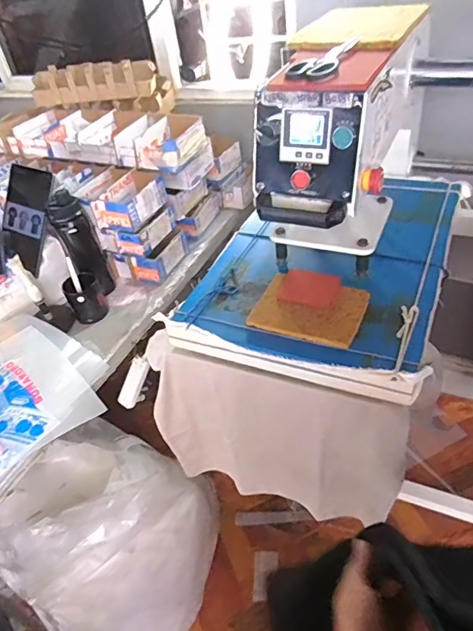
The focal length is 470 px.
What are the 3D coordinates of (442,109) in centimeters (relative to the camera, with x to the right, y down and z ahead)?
(52.4, -52.2, 119.4)

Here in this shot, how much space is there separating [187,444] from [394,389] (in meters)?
0.54

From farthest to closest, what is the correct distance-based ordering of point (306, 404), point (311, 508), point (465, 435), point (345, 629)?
point (465, 435), point (311, 508), point (306, 404), point (345, 629)

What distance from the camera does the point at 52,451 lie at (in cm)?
130.4

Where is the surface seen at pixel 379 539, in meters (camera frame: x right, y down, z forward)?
(0.152, 0.240, 0.502)

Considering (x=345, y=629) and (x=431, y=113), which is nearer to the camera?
(x=345, y=629)

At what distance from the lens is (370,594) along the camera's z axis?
1.651ft

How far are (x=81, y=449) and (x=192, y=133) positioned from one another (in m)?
0.93

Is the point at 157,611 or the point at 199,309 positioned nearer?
the point at 199,309

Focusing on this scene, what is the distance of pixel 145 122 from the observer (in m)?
1.30

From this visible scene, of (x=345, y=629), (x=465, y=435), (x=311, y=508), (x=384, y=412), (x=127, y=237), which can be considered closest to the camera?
(x=345, y=629)

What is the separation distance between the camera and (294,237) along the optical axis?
2.766 feet

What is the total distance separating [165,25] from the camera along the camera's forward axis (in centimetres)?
144.5

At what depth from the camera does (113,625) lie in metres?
1.11

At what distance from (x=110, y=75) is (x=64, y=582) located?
1.31 metres

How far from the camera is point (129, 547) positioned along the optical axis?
3.447 ft

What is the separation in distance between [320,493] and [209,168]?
3.084ft

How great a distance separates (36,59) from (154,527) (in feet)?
5.79

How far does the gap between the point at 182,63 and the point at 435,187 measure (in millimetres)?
954

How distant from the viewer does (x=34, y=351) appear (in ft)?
3.32

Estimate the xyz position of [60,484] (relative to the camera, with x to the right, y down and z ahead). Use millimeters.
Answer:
(-478, 459, 1274)

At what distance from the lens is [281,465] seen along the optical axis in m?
0.95

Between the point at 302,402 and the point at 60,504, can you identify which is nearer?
the point at 302,402
